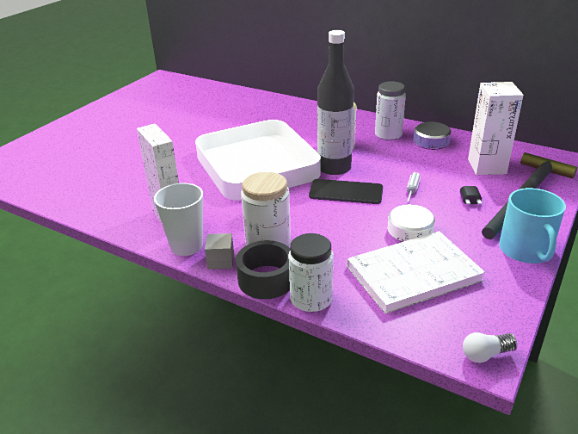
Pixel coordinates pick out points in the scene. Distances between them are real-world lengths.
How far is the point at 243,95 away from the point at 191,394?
0.864 meters

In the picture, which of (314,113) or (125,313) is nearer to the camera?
(314,113)

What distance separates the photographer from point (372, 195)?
1.196m

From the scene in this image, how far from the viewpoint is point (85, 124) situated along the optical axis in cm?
154.4

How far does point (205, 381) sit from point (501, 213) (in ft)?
3.214

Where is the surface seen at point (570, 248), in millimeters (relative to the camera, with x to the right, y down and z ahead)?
(700, 78, 1458)

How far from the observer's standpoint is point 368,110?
1554 mm

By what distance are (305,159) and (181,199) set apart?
374mm

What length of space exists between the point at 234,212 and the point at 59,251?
128.5 centimetres

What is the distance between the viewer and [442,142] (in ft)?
4.443

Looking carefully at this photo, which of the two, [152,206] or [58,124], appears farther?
[58,124]

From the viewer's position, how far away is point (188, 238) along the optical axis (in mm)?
1033

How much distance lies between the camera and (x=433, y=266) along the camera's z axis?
3.230 ft

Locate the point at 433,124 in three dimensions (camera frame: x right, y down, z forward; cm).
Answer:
(34.5, -22.1, 139.7)

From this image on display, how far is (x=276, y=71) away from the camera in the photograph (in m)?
1.643

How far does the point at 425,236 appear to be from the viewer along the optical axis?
3.462 feet

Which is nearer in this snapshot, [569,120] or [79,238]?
[79,238]
